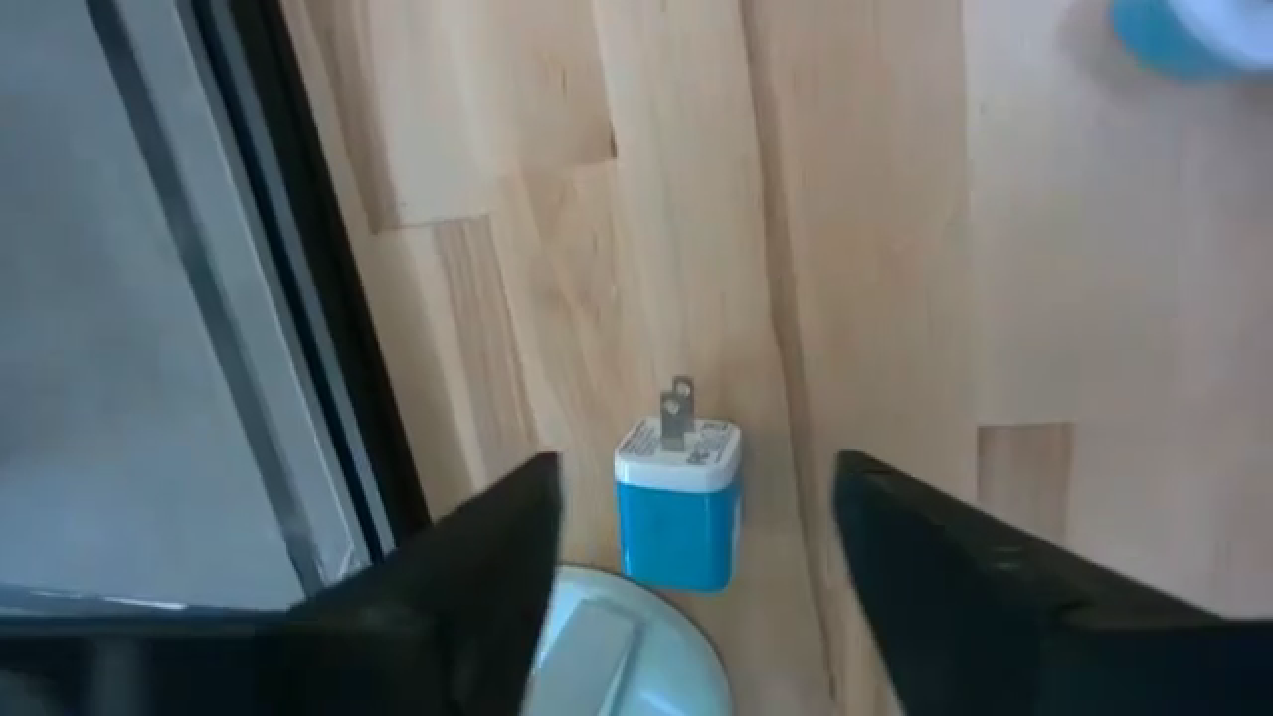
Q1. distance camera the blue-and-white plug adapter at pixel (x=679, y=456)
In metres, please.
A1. 0.171 metres

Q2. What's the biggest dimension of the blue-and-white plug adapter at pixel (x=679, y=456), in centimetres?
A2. 5.9 centimetres

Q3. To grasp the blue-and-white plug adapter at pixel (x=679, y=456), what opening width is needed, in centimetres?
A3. 3.3 centimetres

